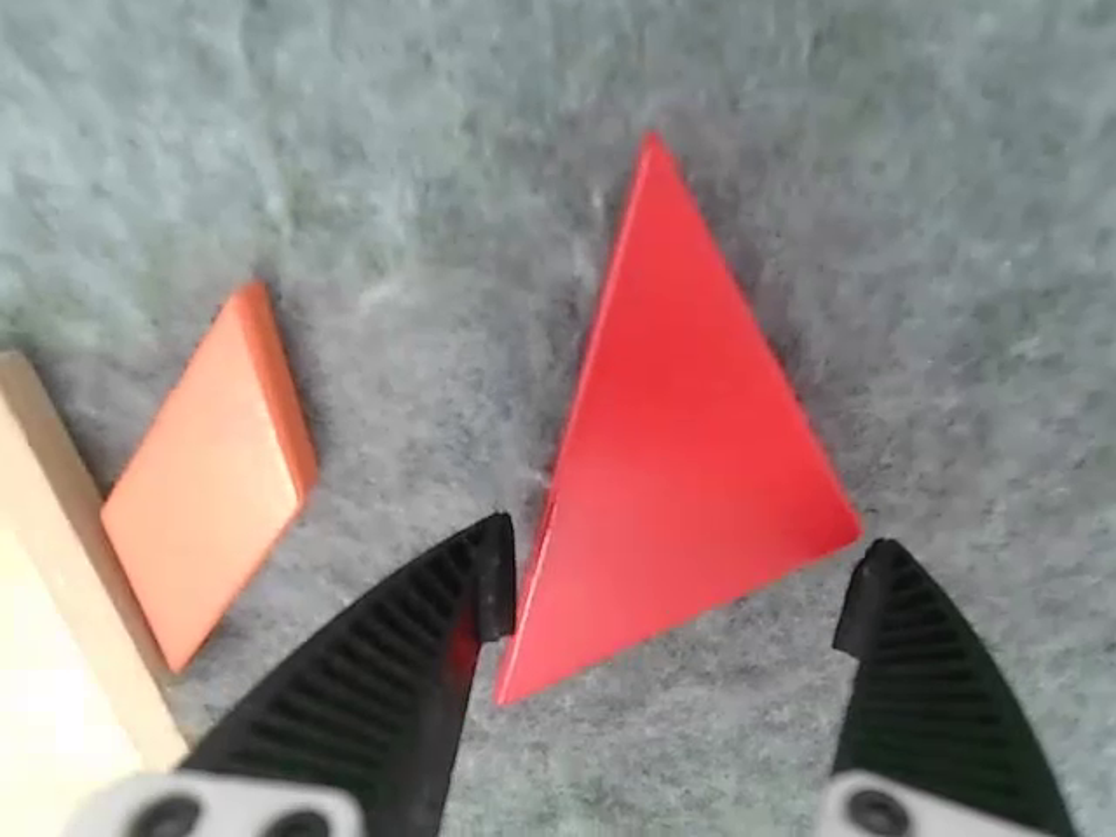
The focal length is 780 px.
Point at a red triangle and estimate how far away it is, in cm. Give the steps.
Location: (694, 489)
Endpoints: (568, 417), (842, 491)
Apparent span = √((842 − 568)² + (491 − 417)²) = 284 px
Physical span ≈ 4.3 cm
Depth = focal length × physical span / apparent span = 780 × 4.3 / 284 = 11.8 cm
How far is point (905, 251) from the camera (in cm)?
11.3
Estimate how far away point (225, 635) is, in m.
0.15
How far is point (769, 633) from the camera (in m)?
0.14
